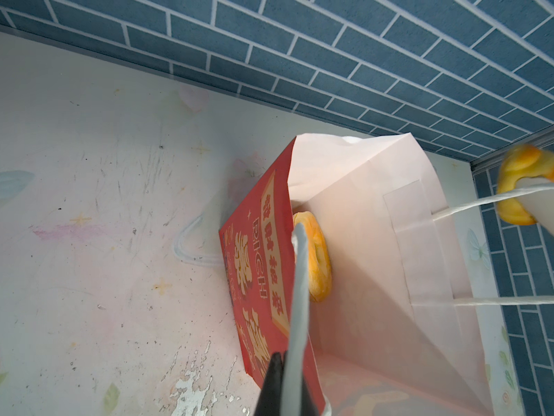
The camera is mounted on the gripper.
Q: Along the gripper's pointing direction, how far is the fingertip plane from the paper bag near <402, 312>?
1) 2.2 inches
2) 6.7 inches
3) 3.9 inches
A: 3) 3.9 inches
Q: How far to the left or right of where the gripper is pointing is the paper bag near <402, 312>?
1) right: 4.5 inches
2) left: 4.5 inches
A: 1) right: 4.5 inches
